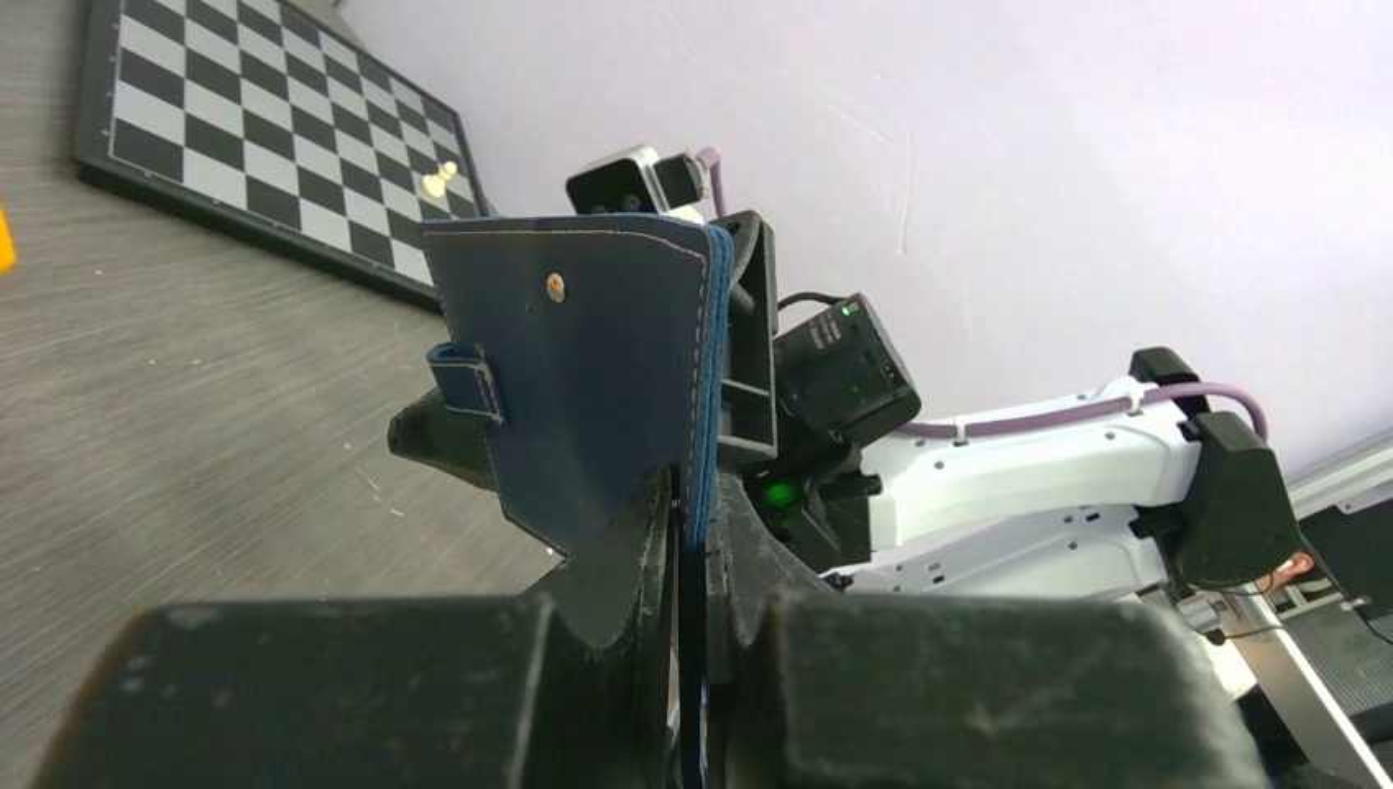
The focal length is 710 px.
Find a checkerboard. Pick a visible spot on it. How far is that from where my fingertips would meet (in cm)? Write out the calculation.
Where the fingertips would meet: pixel (681, 484), depth ~ 14.9 cm
Checkerboard: pixel (248, 124), depth ~ 49.2 cm
Ahead = object depth - fingertip depth = 49.2 - 14.9 = 34.3 cm
Right of the fingertips ~ -31.0 cm
Down from the fingertips ~ -20.9 cm
Straight-line distance = sqrt(ahead**2 + right**2 + down**2) = sqrt(34.3**2 + (-31.0)**2 + (-20.9)**2) = 50.7 cm
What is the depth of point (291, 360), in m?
0.437
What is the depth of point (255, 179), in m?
0.467
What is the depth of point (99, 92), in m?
0.409
